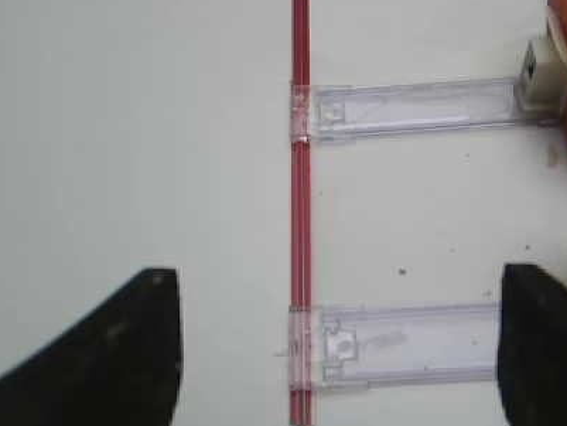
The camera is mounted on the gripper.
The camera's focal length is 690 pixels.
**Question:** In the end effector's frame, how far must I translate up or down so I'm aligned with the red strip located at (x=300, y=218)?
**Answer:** It's 3.9 inches down in the gripper's frame.

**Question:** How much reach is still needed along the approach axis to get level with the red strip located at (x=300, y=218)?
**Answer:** It's 9.1 inches.

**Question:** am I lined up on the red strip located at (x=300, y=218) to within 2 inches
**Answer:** No.

